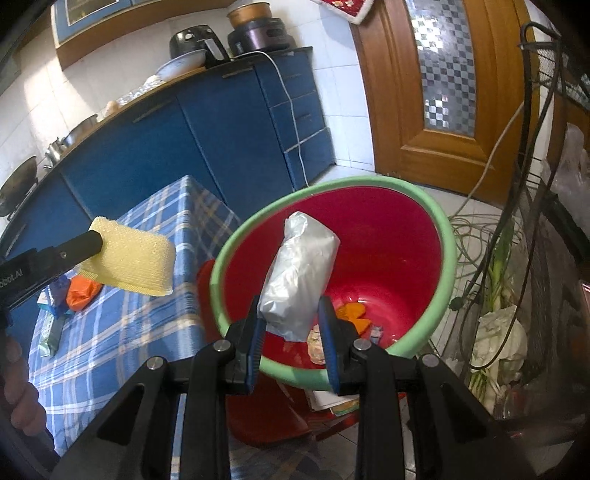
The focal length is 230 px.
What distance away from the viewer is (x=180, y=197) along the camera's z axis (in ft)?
1.16

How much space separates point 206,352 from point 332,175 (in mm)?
1355

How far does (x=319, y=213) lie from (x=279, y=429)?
0.30 meters

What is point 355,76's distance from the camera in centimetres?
88.3

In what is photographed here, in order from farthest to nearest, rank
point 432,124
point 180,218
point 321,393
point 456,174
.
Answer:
point 456,174 > point 432,124 > point 321,393 > point 180,218

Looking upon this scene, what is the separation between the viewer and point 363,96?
952 mm

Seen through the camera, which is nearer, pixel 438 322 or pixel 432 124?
pixel 438 322

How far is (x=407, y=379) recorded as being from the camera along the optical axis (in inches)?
2.43

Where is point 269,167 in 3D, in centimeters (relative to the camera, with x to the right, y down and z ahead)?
(-11.2, -36.5, 103.0)

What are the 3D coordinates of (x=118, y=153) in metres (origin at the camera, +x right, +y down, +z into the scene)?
(-0.558, -0.291, 0.522)

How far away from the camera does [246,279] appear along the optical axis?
0.923 ft

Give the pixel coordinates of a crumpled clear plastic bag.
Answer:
(301, 281)

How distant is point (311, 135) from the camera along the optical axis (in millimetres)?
1154

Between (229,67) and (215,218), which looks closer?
(215,218)

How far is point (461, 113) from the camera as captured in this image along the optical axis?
653 mm

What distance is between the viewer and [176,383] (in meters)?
0.06

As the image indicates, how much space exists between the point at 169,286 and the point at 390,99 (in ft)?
3.63

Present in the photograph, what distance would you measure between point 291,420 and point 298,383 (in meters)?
0.17

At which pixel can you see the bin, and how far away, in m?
[441,229], 0.167 m
